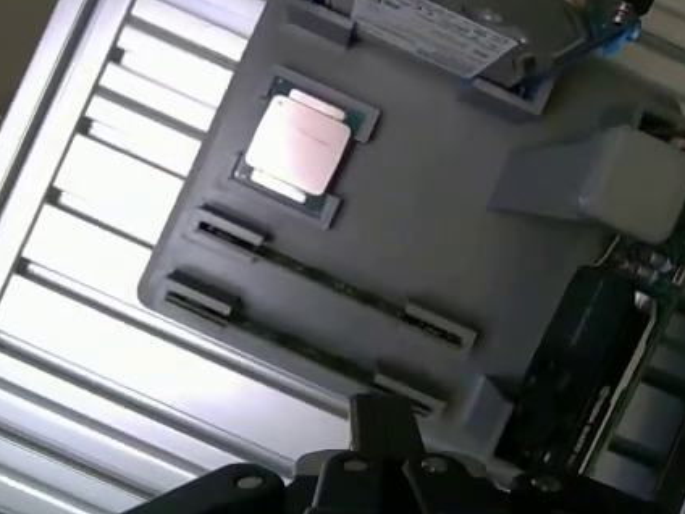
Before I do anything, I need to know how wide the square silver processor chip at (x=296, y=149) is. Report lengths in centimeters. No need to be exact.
Around 4 centimeters.
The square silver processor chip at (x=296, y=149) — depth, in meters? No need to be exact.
Around 0.31 meters.
